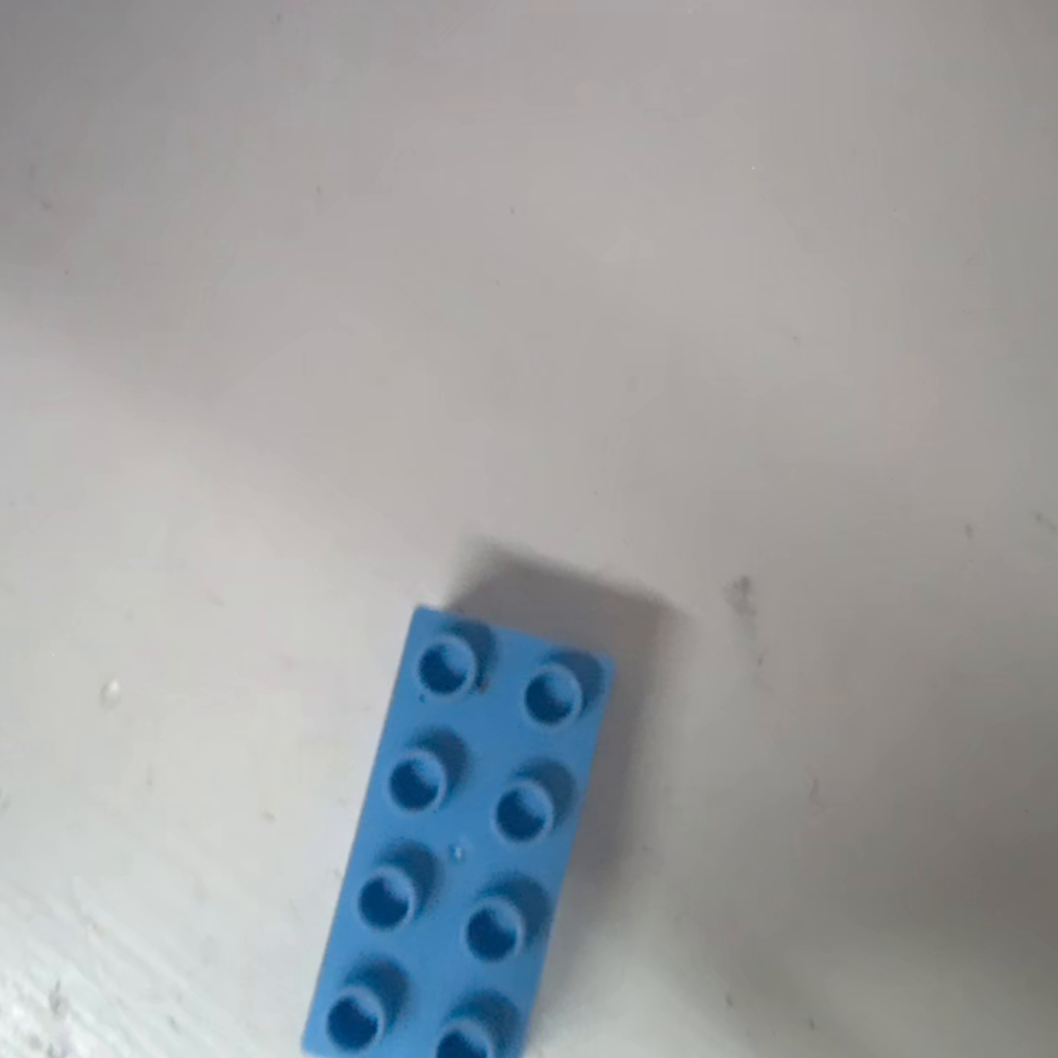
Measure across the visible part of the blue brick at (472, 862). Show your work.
Actual size: about 3.0 cm
Edge pixels: (356, 833), (561, 885)
Size in pixels = sqrt((561 - 356)^2 + (885 - 833)^2) = 211 px
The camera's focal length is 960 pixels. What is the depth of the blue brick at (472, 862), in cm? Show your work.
Depth = focal length * actual size / size in pixels = 960 * 3.0 / 211 = 13.6 cm
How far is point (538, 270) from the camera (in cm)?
16.8
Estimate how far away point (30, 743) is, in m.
0.163
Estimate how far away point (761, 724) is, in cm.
16.5
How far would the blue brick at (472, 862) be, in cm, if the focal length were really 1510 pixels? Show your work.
Depth = focal length * actual size / size in pixels = 1510 * 3.0 / 211 = 21.5 cm
